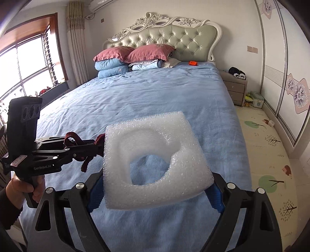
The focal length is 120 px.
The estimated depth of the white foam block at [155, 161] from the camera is 9.8 inches.
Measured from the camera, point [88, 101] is 27.1 inches away.
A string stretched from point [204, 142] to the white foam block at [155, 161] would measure 5.1 inches.
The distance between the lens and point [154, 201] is 2.8 inches.
